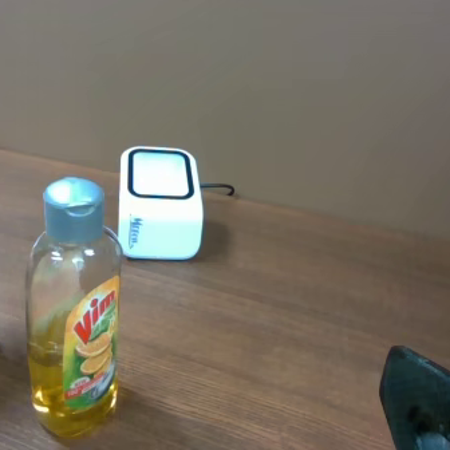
To place the bottle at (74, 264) at the white barcode scanner, the robot would have to move it horizontally to the right in the image.
Along the camera's depth axis, the bottle relative to the white barcode scanner is closer.
